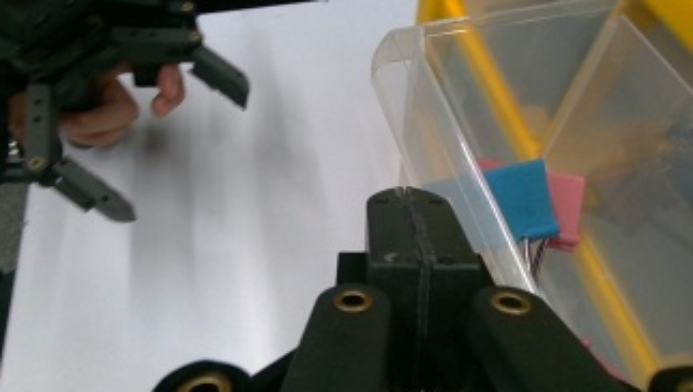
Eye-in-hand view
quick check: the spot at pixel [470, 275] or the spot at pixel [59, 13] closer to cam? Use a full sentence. Of the spot at pixel [59, 13] and the spot at pixel [470, 275], the one nearer the lens is the spot at pixel [470, 275].
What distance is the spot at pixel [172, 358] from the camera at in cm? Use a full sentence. The camera sees the spot at pixel [172, 358] at a depth of 27.4 centimetres.
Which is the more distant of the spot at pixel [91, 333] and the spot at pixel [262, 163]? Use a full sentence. Of the spot at pixel [91, 333] and the spot at pixel [262, 163], the one with the larger depth is the spot at pixel [262, 163].
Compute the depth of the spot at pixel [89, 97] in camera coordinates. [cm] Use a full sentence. The depth of the spot at pixel [89, 97] is 29.1 centimetres.
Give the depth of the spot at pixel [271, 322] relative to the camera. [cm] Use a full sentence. From the viewpoint of this photo, the spot at pixel [271, 322] is 28.6 centimetres away.
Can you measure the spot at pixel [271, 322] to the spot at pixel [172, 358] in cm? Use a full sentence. The Euclidean distance from the spot at pixel [271, 322] to the spot at pixel [172, 358] measures 5.9 centimetres.
